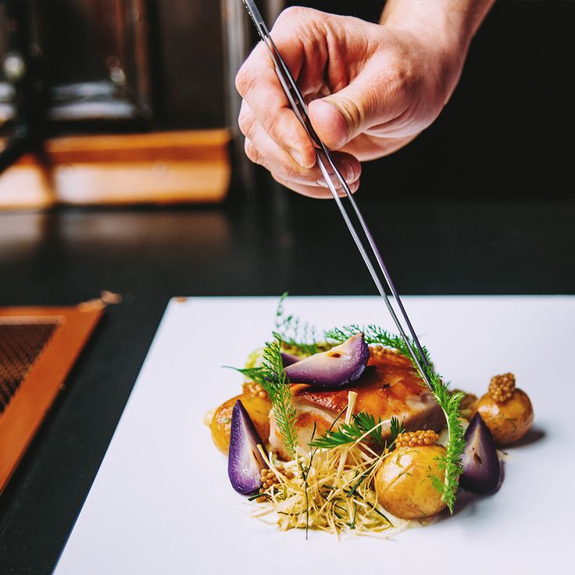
Operator: Please check if the roasted baby potato at (x=505, y=410)'s width goes beyond 5 centimetres. (yes/no)
Robot: No.
